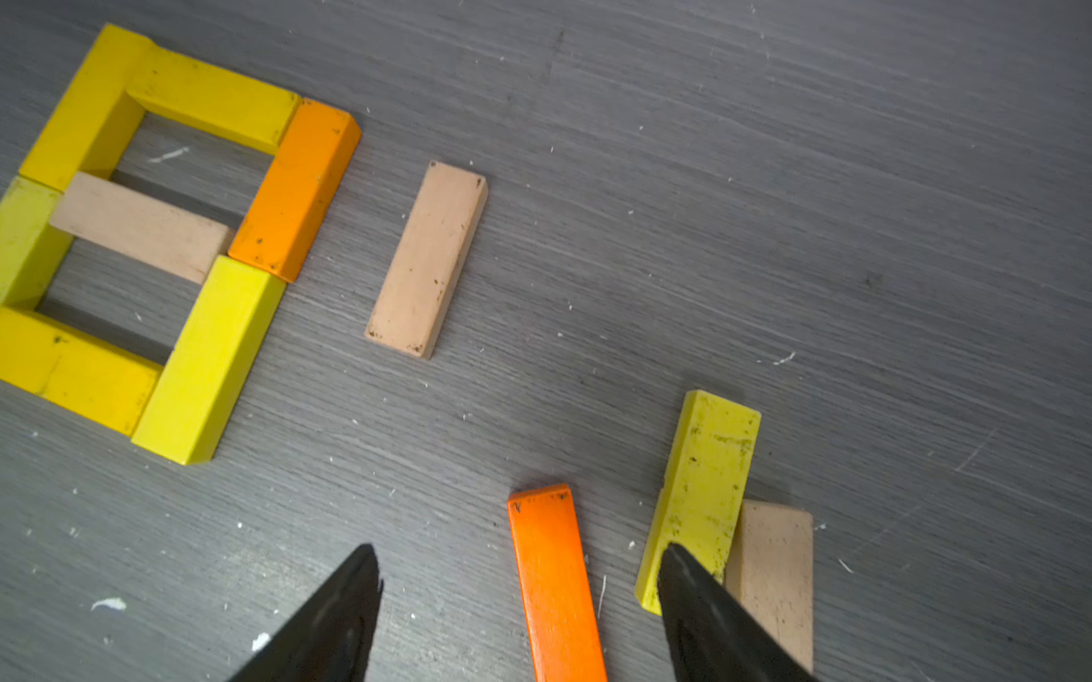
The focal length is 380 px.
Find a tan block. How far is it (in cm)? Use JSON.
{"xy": [426, 266], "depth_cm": 18.4}
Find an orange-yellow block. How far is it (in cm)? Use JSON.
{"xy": [274, 237], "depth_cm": 18.9}
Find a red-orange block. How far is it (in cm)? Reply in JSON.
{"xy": [566, 652], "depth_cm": 15.7}
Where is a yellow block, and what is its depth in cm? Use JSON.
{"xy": [187, 413], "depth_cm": 17.6}
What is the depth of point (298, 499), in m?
0.18
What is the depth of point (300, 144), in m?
0.20
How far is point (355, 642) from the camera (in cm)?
8.0
